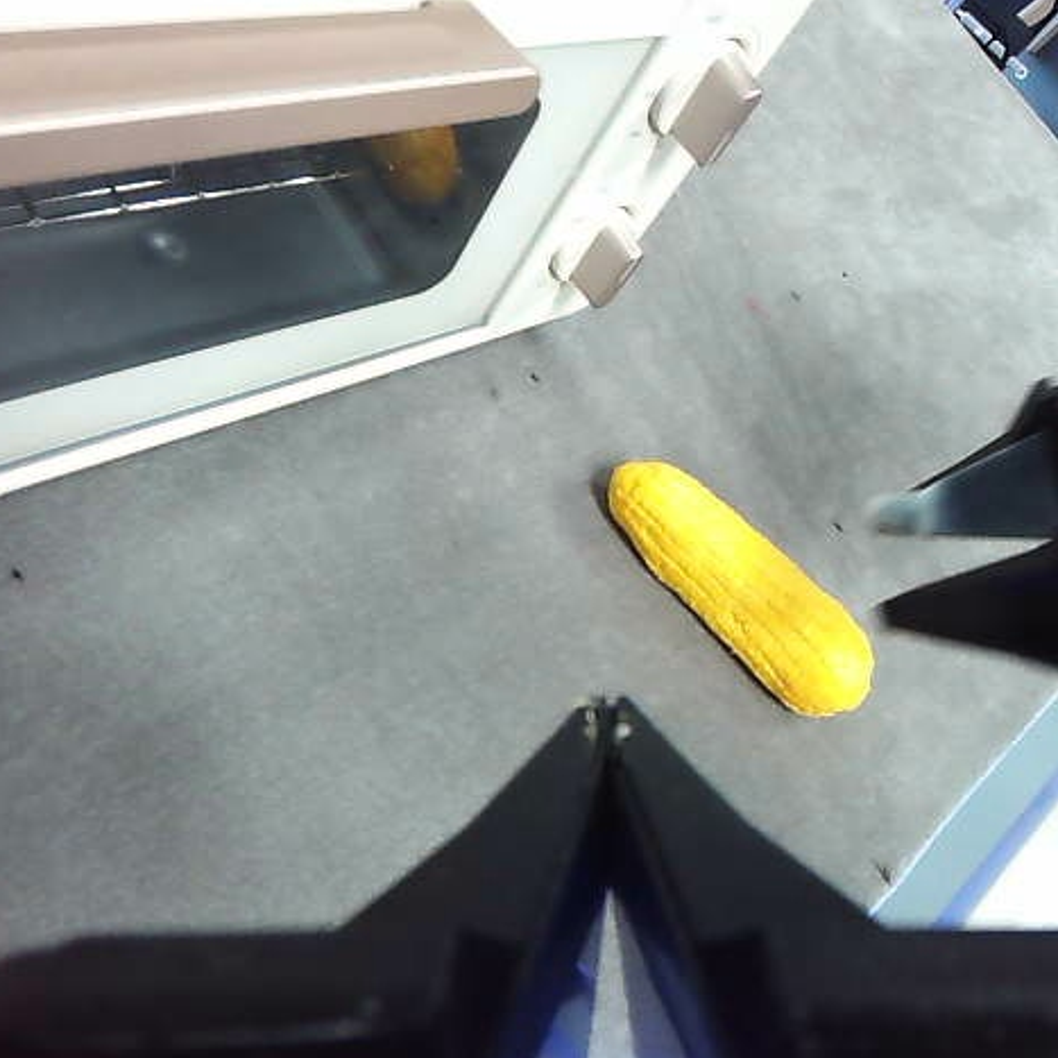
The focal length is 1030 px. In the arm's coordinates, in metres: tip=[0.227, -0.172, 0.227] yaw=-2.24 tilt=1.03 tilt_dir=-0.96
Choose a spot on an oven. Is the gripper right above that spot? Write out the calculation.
Oven: at (123, 137)
Going straight down, the gripper lands at: (267, 1044)
Gap right in the picture ≈ -0.078 m
Gap up in the picture ≈ 0.102 m
Picture right, in the arm's axes = (cos(yaw), sin(yaw)) = (cos(-2.24), sin(-2.24)) = (-0.620, -0.784)
Picture up, in the arm's axes = (-sin(yaw), cos(yaw)) = (0.784, -0.620)
Move = gap right × picture right + gap up × picture up = -0.078 × (-0.620, -0.784) + 0.102 × (0.784, -0.620) = (0.128, -0.002) m
Goal = tip + move = (0.227, -0.172) + (0.128, -0.002) = (0.355, -0.174) m
Distance to move = √(0.128² + (-0.002)²) = 0.128 m
Lined up (within 0.02 m)? 0.128 ≥ 0.02, so no
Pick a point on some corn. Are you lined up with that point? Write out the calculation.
Corn: at (787, 630)
Going straight down, the gripper lands at: (267, 1044)
Gap right in the picture ≈ 0.167 m
Gap up in the picture ≈ 0.151 m
Picture right, in the arm's axes = (cos(yaw), sin(yaw)) = (cos(-2.24), sin(-2.24)) = (-0.620, -0.784)
Picture up, in the arm's axes = (-sin(yaw), cos(yaw)) = (0.784, -0.620)
Move = gap right × picture right + gap up × picture up = 0.167 × (-0.620, -0.784) + 0.151 × (0.784, -0.620) = (0.015, -0.225) m
Goal = tip + move = (0.227, -0.172) + (0.015, -0.225) = (0.242, -0.397) m
Distance to move = √(0.015² + (-0.225)²) = 0.225 m
Lined up (within 0.02 m)? 0.225 ≥ 0.02, so no
